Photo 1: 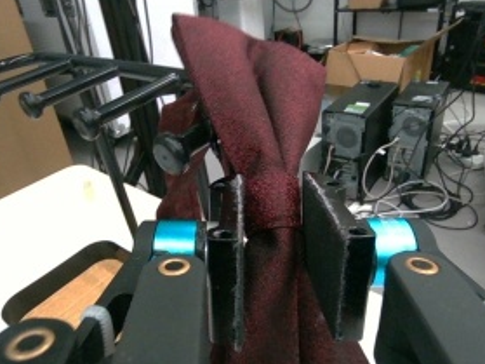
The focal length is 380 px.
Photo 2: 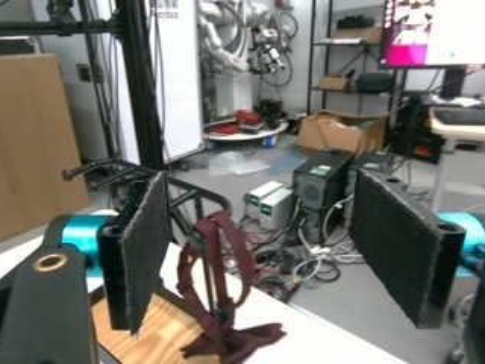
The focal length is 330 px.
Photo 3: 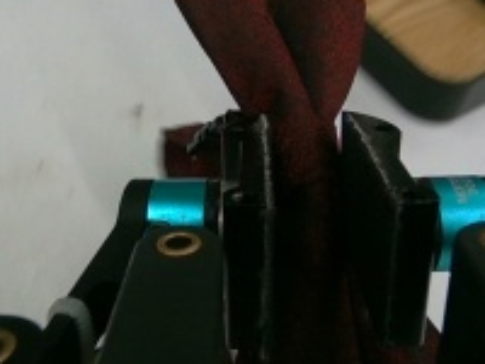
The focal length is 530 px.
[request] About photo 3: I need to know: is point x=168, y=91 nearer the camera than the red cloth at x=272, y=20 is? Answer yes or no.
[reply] No
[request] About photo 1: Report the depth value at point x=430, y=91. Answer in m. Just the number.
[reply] 1.56
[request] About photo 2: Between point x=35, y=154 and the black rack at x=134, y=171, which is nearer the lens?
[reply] black rack at x=134, y=171
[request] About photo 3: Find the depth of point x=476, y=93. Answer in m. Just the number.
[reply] 0.24
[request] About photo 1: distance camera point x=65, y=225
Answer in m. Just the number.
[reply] 0.41
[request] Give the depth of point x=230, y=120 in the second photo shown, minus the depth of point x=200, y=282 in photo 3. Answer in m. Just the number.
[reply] 3.01
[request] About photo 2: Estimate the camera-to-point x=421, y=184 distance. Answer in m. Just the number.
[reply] 2.37
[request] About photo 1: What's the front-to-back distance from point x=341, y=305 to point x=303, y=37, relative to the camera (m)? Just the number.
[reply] 3.27
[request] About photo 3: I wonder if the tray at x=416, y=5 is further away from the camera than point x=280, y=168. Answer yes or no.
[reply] Yes
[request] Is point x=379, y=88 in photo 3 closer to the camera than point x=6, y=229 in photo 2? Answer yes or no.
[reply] Yes
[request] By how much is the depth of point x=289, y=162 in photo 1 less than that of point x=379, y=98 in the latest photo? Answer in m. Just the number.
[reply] 0.15
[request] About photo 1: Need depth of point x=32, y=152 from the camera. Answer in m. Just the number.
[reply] 1.69
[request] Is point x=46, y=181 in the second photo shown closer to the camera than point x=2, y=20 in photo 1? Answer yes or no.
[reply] No
